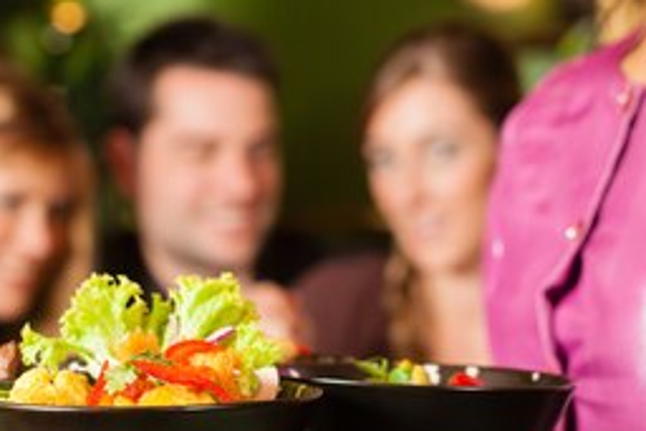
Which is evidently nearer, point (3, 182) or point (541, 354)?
point (541, 354)

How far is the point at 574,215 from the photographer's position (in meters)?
1.08

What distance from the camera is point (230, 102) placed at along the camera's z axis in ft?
11.1

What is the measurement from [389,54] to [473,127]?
0.71 ft

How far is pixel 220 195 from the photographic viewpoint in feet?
11.0

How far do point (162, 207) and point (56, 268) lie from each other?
0.24m

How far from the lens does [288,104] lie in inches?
414

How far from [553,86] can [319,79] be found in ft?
30.6

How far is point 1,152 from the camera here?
3183 mm

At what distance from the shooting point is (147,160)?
11.3 feet

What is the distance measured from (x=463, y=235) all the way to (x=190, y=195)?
61 cm

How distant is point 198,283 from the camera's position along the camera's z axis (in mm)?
877

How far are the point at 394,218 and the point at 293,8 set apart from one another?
7515 mm

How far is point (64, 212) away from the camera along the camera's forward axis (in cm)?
329

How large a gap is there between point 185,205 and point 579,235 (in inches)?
92.5

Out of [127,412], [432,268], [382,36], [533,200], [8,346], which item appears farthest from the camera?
[382,36]

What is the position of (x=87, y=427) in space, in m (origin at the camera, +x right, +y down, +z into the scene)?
(-0.10, 0.09, 0.75)

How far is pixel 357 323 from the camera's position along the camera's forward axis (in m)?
3.39

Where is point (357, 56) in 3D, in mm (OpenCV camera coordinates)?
(203, -944, 10465)

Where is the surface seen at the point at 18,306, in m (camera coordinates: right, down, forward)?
(-0.56, 0.17, 3.24)

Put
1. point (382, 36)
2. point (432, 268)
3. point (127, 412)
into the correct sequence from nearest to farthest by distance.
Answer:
point (127, 412) → point (432, 268) → point (382, 36)

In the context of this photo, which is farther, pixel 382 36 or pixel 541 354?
pixel 382 36

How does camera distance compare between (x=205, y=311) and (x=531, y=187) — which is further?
(x=531, y=187)
